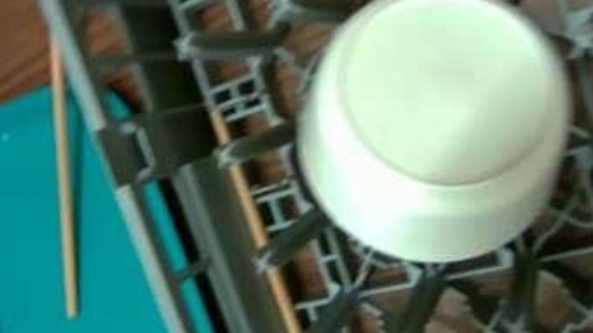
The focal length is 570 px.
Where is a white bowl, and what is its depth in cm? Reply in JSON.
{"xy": [438, 107], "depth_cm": 21.1}
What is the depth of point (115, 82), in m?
0.378
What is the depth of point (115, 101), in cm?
36.1
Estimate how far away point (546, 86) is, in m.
0.214
